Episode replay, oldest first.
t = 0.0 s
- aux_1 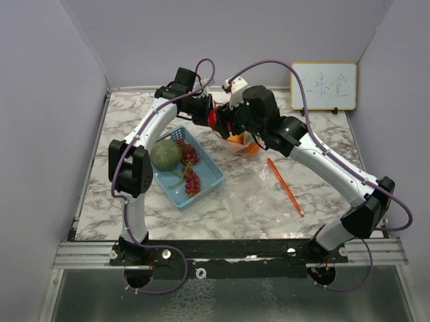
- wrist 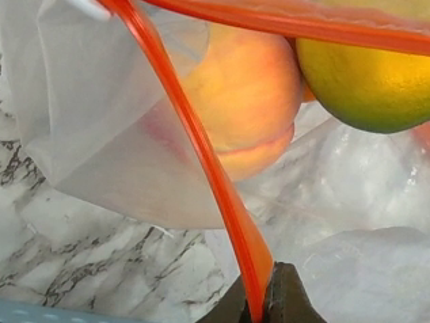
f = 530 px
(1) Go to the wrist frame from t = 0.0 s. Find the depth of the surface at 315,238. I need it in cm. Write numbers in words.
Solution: thirty-nine centimetres
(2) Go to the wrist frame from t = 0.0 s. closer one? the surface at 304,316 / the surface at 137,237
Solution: the surface at 304,316
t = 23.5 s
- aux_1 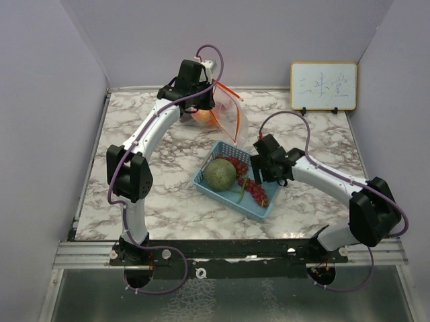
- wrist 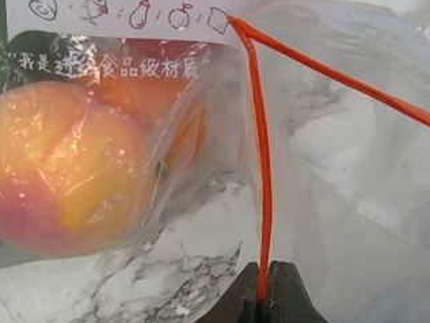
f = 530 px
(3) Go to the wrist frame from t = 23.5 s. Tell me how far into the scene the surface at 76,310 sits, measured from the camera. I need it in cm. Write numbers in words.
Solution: thirty-four centimetres
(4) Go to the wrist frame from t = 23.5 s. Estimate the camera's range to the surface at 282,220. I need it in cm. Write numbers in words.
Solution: thirty-six centimetres
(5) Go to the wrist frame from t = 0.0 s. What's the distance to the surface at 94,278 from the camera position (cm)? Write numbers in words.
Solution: thirty-one centimetres
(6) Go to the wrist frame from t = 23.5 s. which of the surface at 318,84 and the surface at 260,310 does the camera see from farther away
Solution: the surface at 318,84
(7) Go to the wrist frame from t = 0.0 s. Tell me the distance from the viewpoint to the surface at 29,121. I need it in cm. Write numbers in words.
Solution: twenty-seven centimetres
